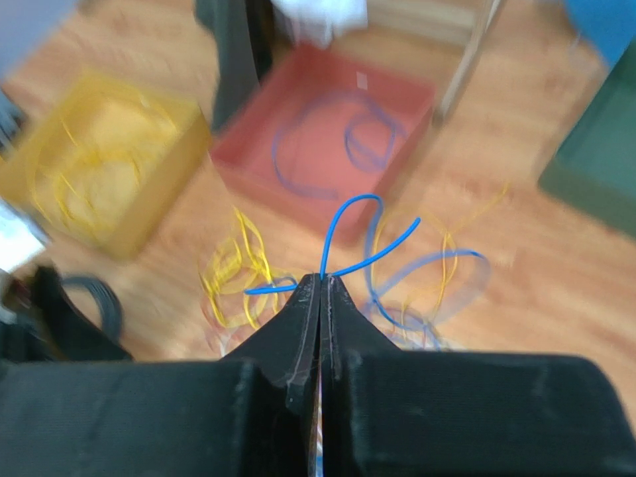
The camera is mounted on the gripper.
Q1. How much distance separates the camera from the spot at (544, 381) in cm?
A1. 3.3 centimeters.

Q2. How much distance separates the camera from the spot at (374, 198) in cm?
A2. 44.9 centimeters.

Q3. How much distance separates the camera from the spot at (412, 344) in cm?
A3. 41.9 centimeters.

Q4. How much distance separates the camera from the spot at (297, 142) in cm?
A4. 53.6 centimeters.

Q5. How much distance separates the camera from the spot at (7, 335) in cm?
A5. 29.3 centimeters.

